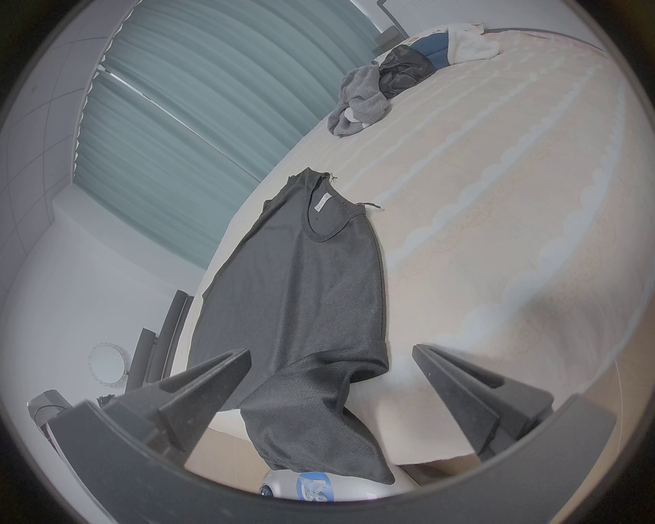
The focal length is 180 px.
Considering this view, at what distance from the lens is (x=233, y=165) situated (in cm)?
139.2

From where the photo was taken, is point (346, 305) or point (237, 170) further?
point (237, 170)

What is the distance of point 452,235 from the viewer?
0.355ft

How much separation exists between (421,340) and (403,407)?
0.132ft

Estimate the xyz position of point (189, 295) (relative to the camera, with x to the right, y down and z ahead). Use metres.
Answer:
(-1.788, 0.439, 1.914)

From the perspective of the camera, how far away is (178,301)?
5.758ft

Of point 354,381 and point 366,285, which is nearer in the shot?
point 354,381

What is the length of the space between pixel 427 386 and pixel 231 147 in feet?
6.067

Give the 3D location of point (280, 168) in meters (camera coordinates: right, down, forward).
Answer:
(-0.256, -0.505, 0.872)

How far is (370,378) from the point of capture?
99 mm

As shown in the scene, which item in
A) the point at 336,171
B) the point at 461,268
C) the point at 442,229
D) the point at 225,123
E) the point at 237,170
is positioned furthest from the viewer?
the point at 237,170

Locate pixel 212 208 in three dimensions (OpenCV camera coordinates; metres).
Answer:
(-1.253, -0.578, 1.669)

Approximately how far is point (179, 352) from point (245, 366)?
33.22 inches

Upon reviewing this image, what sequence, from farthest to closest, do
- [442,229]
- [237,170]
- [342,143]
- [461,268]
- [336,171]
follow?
1. [237,170]
2. [342,143]
3. [336,171]
4. [442,229]
5. [461,268]

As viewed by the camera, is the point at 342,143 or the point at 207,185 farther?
the point at 207,185

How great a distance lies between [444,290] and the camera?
9.6 cm

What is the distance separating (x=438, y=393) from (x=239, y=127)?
1810mm

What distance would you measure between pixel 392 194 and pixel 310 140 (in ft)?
2.519

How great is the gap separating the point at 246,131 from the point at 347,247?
1.657 m

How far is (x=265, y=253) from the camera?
13.27 inches

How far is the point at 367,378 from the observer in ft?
0.322

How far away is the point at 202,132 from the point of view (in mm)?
1120

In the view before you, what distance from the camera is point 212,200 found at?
1.601 m
